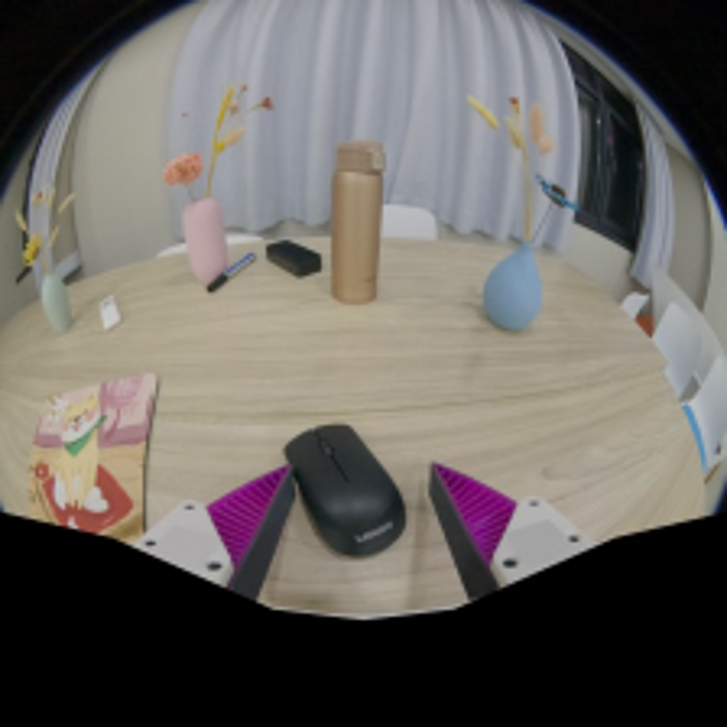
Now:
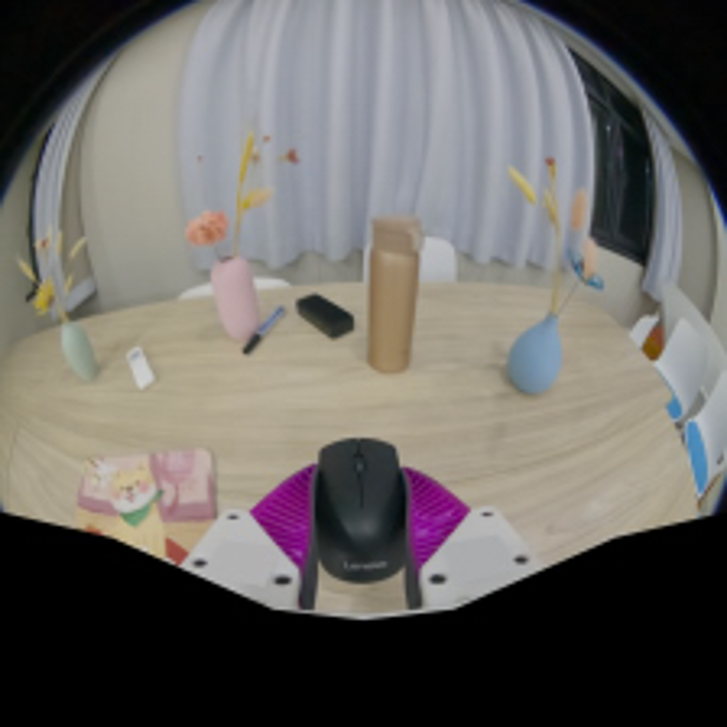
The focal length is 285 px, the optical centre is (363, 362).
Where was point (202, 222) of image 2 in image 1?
[178, 161]
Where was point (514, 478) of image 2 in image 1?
[496, 409]
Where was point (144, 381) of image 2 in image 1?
[110, 322]
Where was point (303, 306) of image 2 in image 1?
[272, 251]
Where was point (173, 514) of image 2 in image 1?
[110, 439]
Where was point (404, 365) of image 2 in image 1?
[370, 296]
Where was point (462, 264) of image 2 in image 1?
[443, 234]
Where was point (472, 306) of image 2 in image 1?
[448, 258]
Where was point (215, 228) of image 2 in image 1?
[190, 167]
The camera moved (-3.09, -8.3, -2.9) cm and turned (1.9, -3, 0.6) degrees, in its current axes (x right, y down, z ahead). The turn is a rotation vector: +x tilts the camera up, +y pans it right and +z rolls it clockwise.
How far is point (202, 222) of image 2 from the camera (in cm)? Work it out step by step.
In image 1: (178, 161)
Lens distortion: too large to triangulate
Estimated depth ≈ 30.3 cm
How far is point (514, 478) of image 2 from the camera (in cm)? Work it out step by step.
In image 1: (496, 409)
Lens distortion: too large to triangulate
Estimated depth ≈ 28.1 cm
